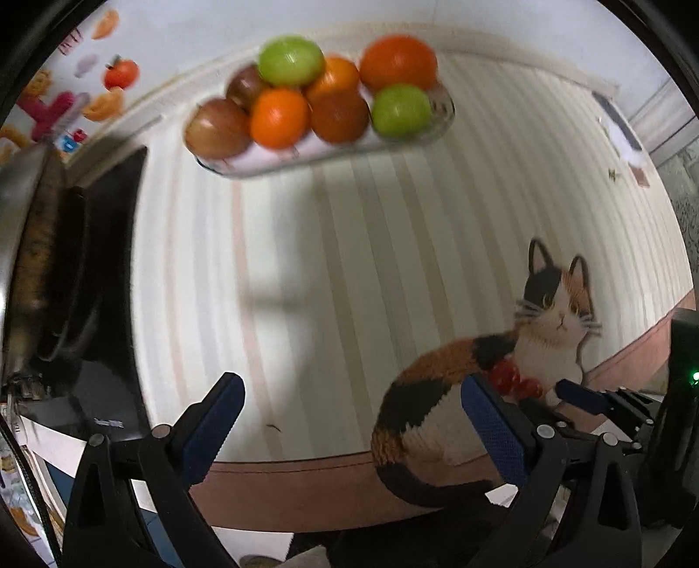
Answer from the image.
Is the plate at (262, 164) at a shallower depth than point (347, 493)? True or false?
false
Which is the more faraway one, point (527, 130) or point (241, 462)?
point (527, 130)
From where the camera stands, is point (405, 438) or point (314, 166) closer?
point (405, 438)
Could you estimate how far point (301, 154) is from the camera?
22.2 centimetres
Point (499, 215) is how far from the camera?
22.1 centimetres
